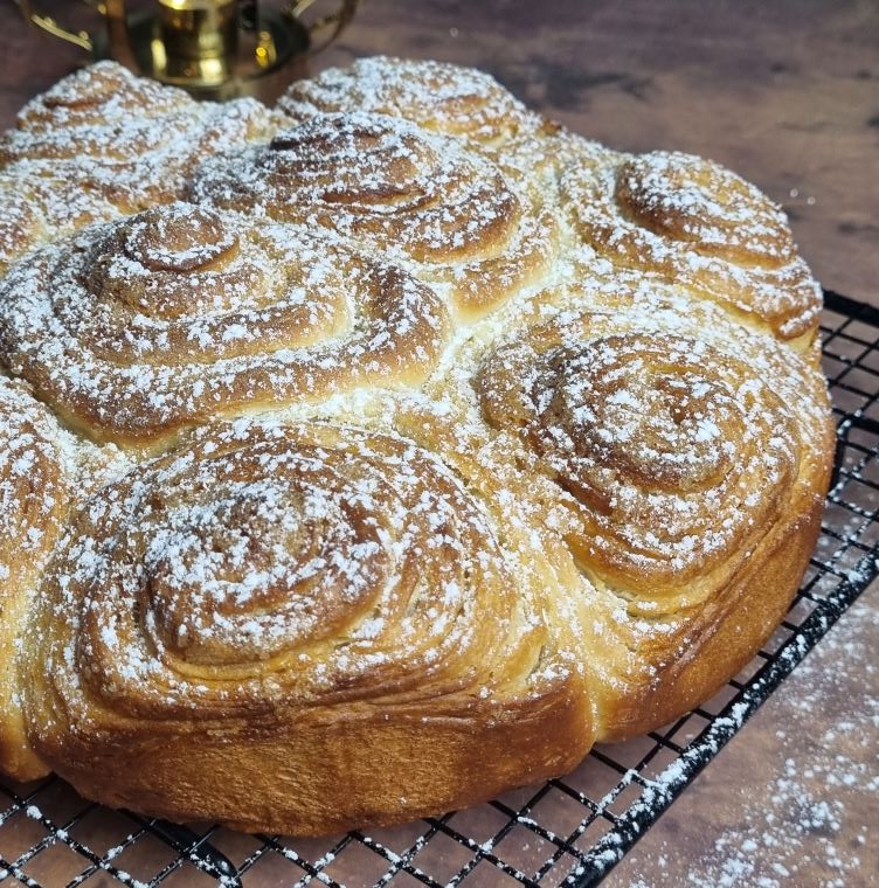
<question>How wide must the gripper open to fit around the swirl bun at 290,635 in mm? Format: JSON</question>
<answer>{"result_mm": 105}</answer>
